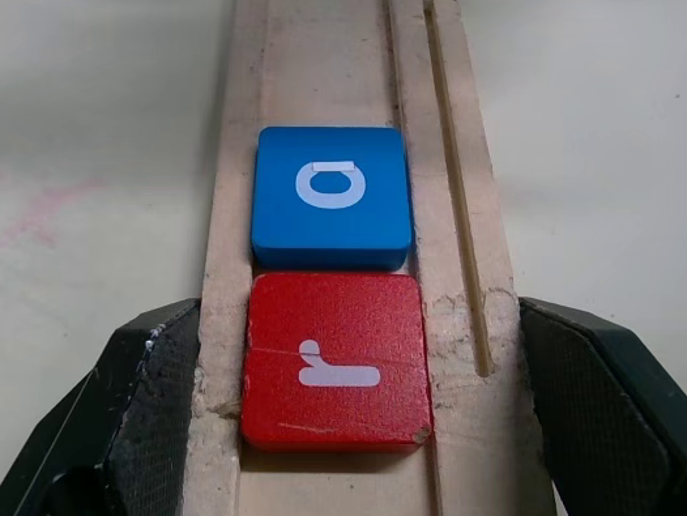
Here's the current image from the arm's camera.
**Question:** Does the width of the blue block exceed 2in? Reply YES or NO.
**Answer:** NO

**Question:** Report the depth value at the blue block. In inches, please.
**Answer:** 4.1in

